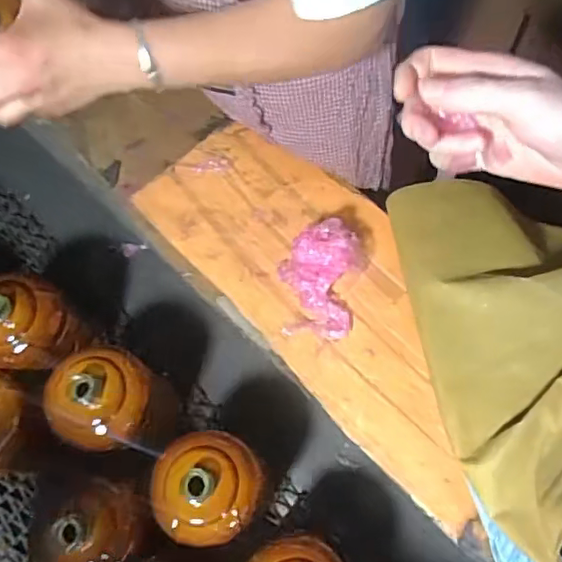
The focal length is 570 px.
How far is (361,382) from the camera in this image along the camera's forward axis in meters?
0.659

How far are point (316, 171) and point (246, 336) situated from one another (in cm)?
24.0

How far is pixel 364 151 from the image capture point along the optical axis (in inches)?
29.02

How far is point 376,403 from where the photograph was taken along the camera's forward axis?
650 millimetres

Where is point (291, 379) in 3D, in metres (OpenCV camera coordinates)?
(0.016, 0.118, 0.668)

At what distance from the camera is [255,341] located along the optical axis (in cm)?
68.3

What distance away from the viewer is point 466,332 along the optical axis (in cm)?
55.6

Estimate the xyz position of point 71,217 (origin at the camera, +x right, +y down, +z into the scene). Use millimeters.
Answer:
(-269, -81, 768)

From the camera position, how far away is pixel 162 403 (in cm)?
65.5

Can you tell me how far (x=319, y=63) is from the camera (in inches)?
18.24

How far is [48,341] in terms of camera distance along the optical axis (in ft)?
1.819

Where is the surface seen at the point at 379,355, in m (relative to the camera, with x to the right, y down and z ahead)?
(0.121, 0.091, 0.670)

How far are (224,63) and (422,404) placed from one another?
422mm

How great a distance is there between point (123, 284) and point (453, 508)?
1.524ft

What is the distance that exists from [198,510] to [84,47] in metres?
0.381

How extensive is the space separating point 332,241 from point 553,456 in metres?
0.324

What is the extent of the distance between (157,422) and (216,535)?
0.199 m

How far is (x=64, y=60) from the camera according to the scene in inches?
18.44
